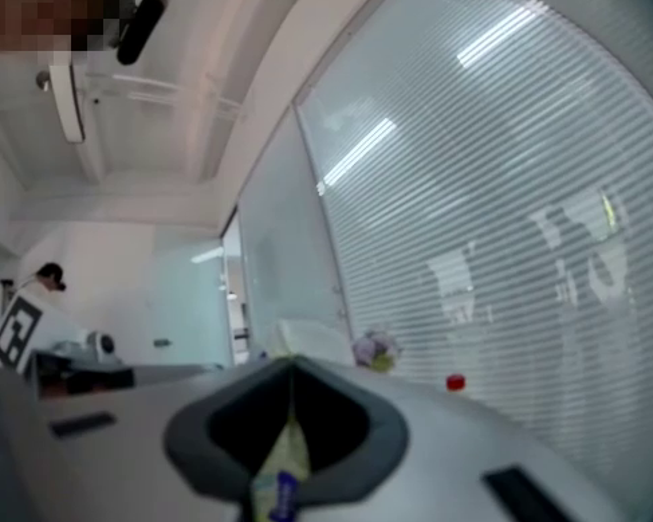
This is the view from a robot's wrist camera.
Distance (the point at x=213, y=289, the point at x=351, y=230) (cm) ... 202.8
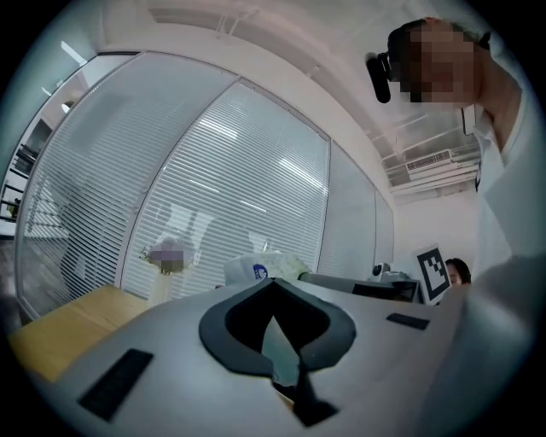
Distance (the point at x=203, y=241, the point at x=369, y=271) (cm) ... 168.9
